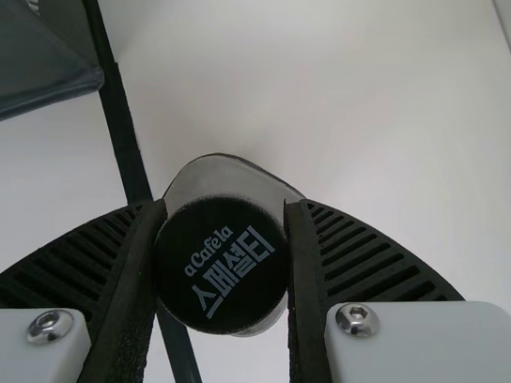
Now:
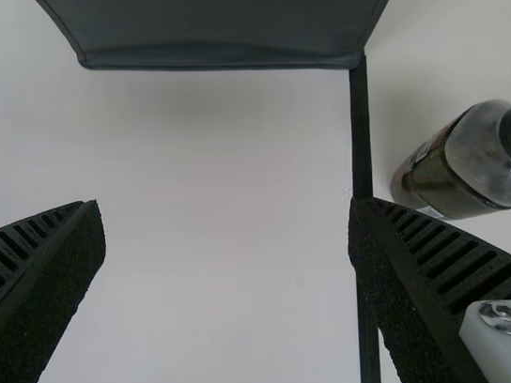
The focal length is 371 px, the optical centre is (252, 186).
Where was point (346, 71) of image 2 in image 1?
[95, 93]
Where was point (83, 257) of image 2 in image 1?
on the gripper
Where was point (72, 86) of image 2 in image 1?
out of view
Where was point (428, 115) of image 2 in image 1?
[216, 122]
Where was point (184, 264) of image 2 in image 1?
out of view
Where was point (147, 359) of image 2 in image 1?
out of view
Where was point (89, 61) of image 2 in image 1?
out of view
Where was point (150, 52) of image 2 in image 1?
out of view
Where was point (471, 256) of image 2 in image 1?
on the gripper
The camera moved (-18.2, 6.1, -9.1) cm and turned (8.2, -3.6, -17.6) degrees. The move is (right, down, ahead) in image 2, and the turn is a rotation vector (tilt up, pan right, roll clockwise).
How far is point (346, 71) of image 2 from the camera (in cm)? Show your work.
Same point in image 1: (95, 93)
Lens distortion: small
With the camera's turn undone = (95, 93) rotated by (-8.2, 3.6, 17.6) degrees = (151, 111)
Disparity in x = 151 - 346 = -195 px
Pixels from centre = 151 - 252 = -101 px
Depth = (focal length · move right - pixels from centre · move ahead) / disparity = (371 · (-18.2) - (-101) · (-9.1)) / (-195) = (-6752.2 - 919.1) / (-195) = -7671.3 / (-195) = 39.3 cm
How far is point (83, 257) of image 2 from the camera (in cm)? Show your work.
Same point in image 1: it moves with the camera, so can't triangulate
Estimated depth ≈ 10.2 cm
